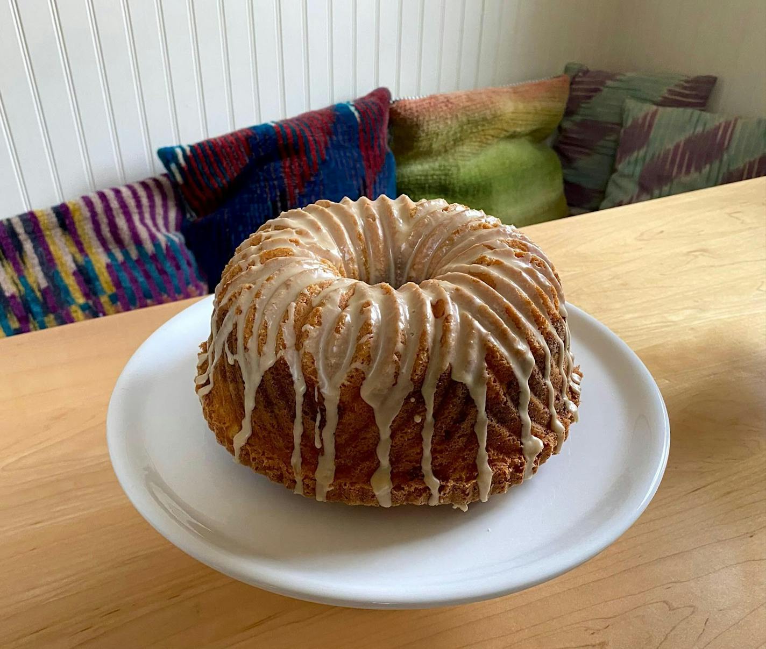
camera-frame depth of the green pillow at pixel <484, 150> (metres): 2.42
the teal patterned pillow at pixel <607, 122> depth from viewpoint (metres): 2.61
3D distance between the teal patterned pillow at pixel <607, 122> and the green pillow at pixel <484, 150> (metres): 0.39
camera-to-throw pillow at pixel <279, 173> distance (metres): 2.07
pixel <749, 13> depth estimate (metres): 2.45
